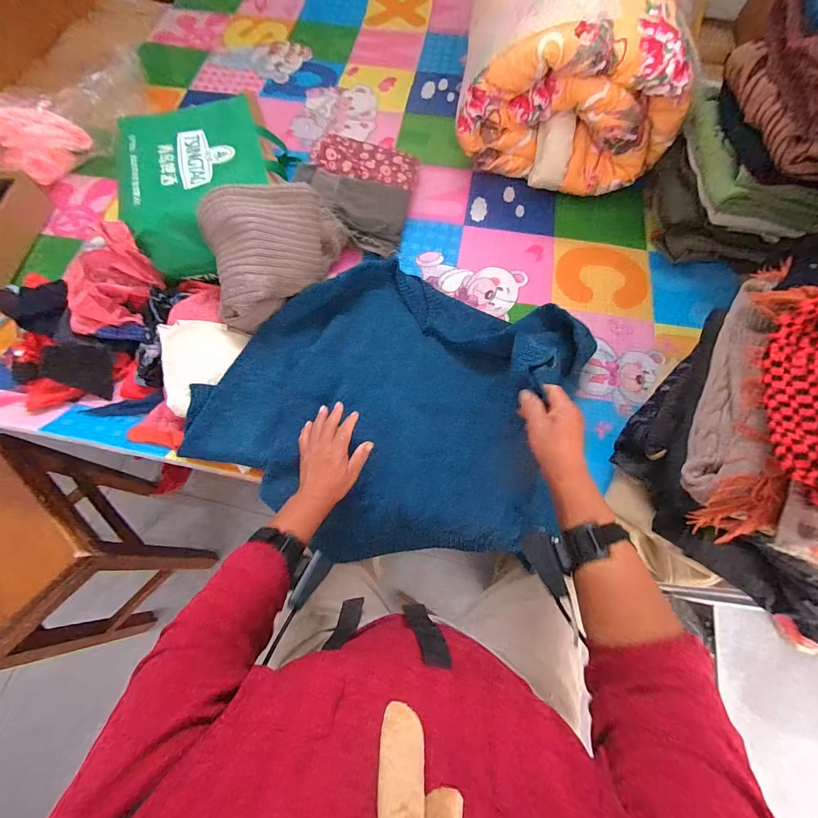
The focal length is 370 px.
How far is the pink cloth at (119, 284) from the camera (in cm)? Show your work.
Edges: (114, 220), (114, 327)
True span ≈ 19.0 cm
Apparent span = 327 - 220 = 107 px
Depth = focal length × true span / apparent span = 370 × 19.0 / 107 = 65.7 cm
